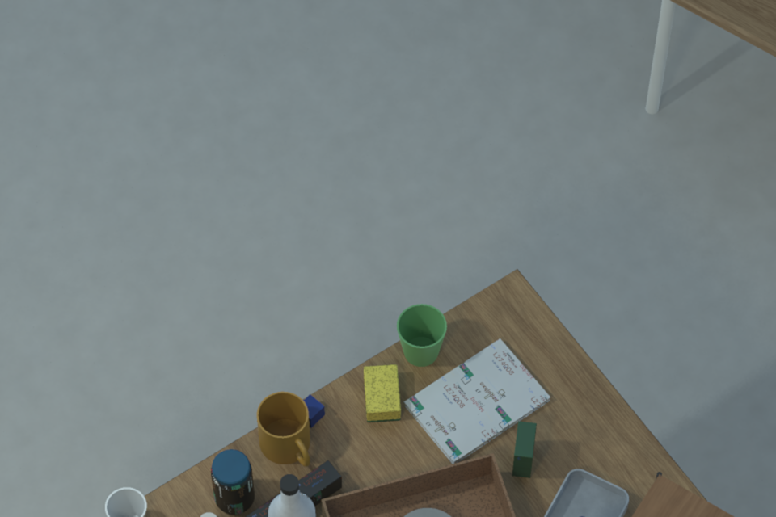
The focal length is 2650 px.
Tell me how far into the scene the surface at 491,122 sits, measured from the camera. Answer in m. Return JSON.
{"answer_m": 5.70}
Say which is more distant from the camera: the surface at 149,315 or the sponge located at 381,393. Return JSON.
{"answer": "surface at 149,315"}
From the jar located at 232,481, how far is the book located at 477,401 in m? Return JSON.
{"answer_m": 0.47}
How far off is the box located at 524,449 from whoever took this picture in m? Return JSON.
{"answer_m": 4.44}
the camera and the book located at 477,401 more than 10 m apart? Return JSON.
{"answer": false}
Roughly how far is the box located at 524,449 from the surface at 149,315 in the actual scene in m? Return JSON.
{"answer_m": 1.28}
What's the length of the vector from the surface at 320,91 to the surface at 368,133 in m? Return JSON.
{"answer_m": 0.15}
